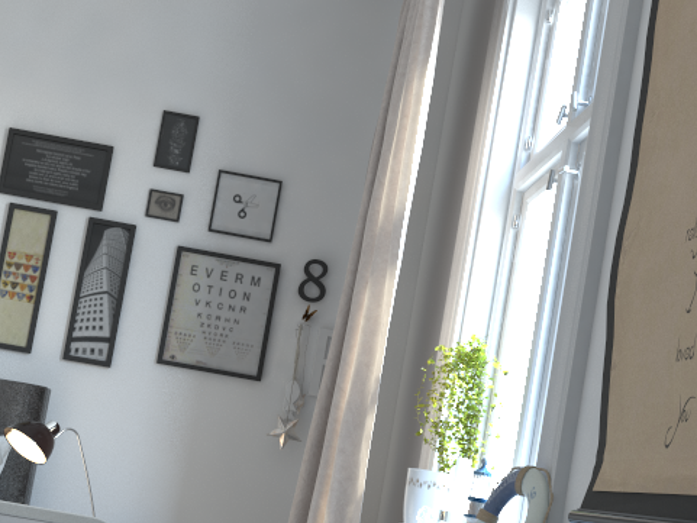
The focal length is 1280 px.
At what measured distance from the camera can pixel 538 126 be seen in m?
3.52

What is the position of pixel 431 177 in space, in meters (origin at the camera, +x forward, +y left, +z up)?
(4.60, -0.29, 0.29)

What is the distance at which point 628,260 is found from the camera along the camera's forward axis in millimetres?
1977

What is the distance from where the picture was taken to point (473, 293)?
3.51 m

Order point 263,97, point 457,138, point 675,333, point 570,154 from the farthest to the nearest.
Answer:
point 263,97, point 457,138, point 570,154, point 675,333

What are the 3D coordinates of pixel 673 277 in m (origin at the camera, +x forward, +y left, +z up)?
(1.77, -0.44, -0.02)

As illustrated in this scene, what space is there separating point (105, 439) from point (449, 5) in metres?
1.96

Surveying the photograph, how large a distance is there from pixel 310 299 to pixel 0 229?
110 cm

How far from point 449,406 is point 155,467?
137cm

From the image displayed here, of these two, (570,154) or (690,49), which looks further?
(570,154)

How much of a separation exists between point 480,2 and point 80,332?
173 centimetres

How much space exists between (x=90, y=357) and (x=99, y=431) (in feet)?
0.84

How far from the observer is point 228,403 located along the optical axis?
14.4ft

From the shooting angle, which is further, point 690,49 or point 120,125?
point 120,125

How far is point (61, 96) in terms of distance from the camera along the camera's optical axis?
14.8 feet

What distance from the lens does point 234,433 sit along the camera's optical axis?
4381mm

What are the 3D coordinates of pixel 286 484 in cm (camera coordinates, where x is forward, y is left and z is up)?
(437, 21, -77)

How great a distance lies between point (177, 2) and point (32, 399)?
1.50 meters

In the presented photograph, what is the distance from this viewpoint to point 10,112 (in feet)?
14.7

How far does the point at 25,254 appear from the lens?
14.4ft

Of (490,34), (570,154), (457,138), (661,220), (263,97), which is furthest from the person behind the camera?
(263,97)

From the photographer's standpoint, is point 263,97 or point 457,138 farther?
point 263,97

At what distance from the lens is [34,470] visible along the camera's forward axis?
417 centimetres
